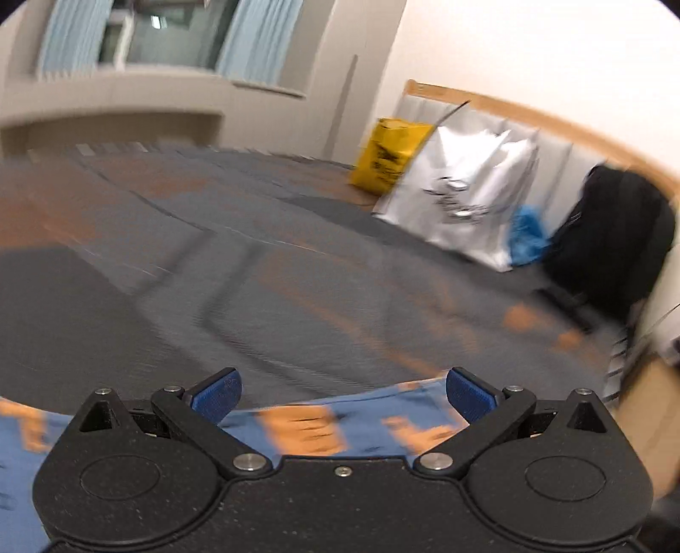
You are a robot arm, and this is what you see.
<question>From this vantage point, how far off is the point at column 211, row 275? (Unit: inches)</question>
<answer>13.5 inches</answer>
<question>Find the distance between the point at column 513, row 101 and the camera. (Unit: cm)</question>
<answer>113.5 centimeters</answer>
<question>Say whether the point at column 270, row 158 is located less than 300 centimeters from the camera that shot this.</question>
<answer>Yes</answer>
